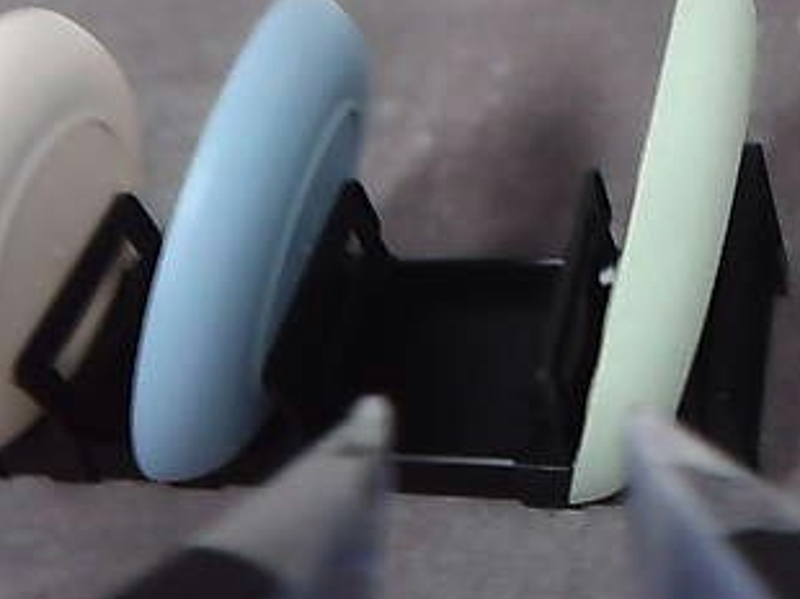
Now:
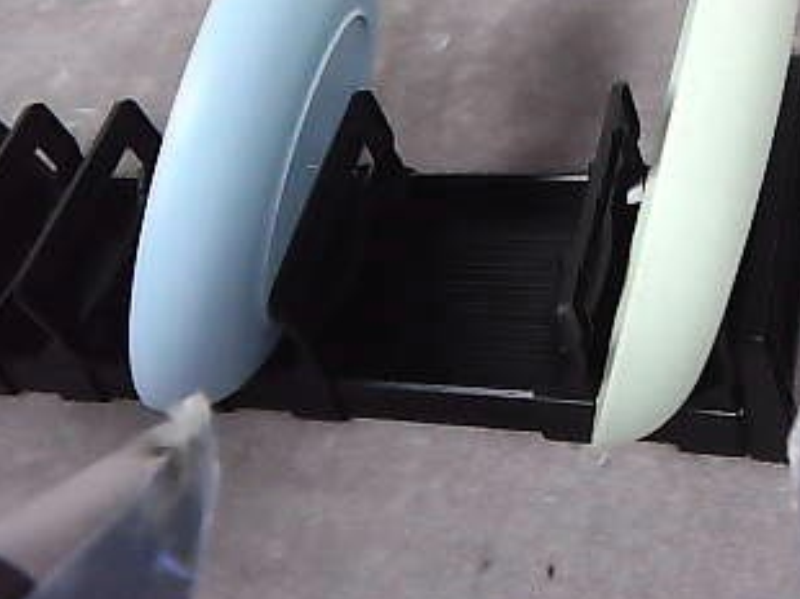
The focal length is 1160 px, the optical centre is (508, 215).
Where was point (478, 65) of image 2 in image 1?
[459, 163]
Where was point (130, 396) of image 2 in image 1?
[125, 474]
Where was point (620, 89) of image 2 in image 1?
[592, 175]
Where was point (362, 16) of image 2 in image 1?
[355, 112]
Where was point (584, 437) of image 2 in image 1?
[561, 502]
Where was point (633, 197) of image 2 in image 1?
[605, 278]
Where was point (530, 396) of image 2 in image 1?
[509, 463]
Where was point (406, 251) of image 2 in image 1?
[390, 335]
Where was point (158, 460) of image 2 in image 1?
on the gripper
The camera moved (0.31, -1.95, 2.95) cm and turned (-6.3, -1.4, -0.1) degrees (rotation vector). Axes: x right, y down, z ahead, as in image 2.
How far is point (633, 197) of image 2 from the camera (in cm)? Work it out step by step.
Same point in image 1: (605, 278)
Lens distortion: small
Without the rotation = (605, 278) rotated by (6.3, 1.4, 0.1) degrees = (634, 151)
Parallax in y = 151 - 197 = -46 px
Pixels from centre = 151 - 215 = -64 px
Depth = (focal length · move down - pixels from centre · move ahead) / parallax = (1160 · (-1.95) - (-64) · 2.95) / (-46) = (-2262 - (-188.8)) / (-46) = -2073.2 / (-46) = 45.1 cm
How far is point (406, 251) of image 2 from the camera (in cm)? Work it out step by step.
Same point in image 1: (390, 335)
Lens distortion: small
Without the rotation = (390, 335) rotated by (6.3, 1.4, 0.1) degrees = (419, 207)
Parallax in y = 207 - 251 = -44 px
Pixels from centre = 207 - 215 = -8 px
Depth = (focal length · move down - pixels from centre · move ahead) / parallax = (1160 · (-1.95) - (-8) · 2.95) / (-44) = (-2262 - (-23.6)) / (-44) = -2238.4 / (-44) = 50.9 cm
